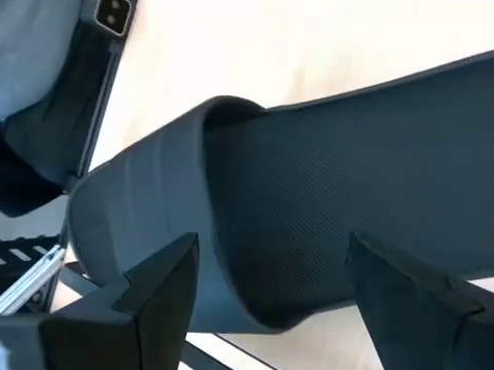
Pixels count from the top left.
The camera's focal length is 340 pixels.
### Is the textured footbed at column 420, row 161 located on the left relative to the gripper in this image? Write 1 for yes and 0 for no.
0

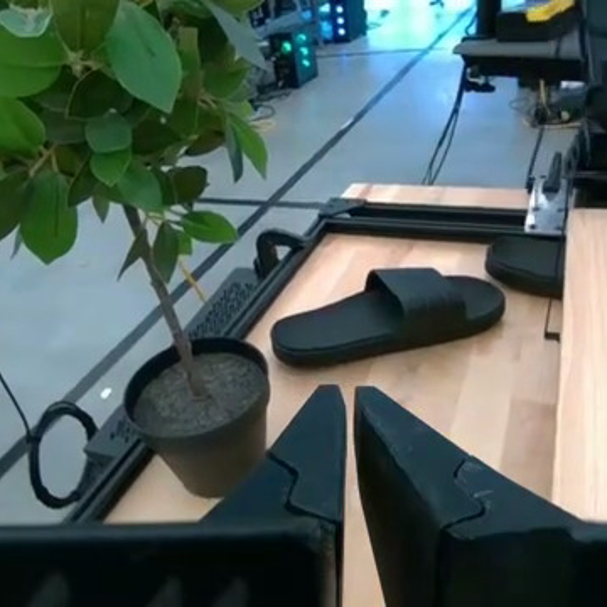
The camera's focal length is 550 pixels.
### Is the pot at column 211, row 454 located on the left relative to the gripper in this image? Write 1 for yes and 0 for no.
1

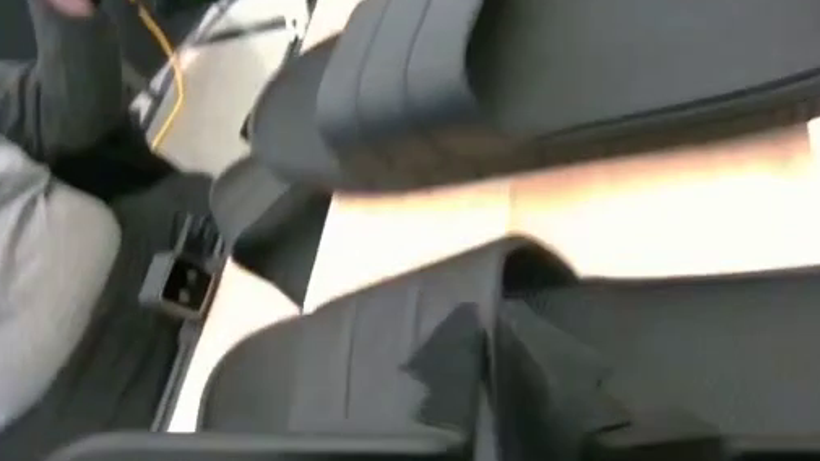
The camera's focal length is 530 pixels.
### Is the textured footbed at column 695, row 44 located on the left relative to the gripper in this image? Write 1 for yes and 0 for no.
0

